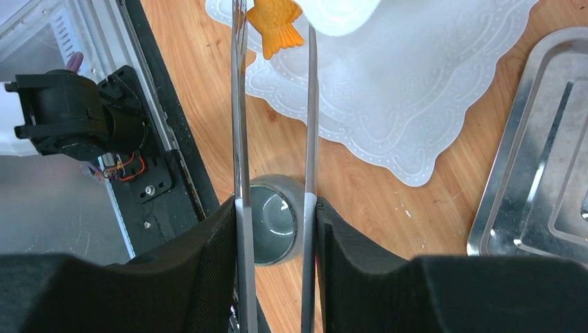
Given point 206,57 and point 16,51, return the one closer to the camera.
point 206,57
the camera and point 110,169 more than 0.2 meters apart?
yes
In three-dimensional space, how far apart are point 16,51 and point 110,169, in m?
roughly 0.303 meters
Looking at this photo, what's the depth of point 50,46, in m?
roughly 0.491 meters
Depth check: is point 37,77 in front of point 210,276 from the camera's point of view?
no
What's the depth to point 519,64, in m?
roughly 0.300 meters
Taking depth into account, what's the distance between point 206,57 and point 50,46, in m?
roughly 0.299 meters
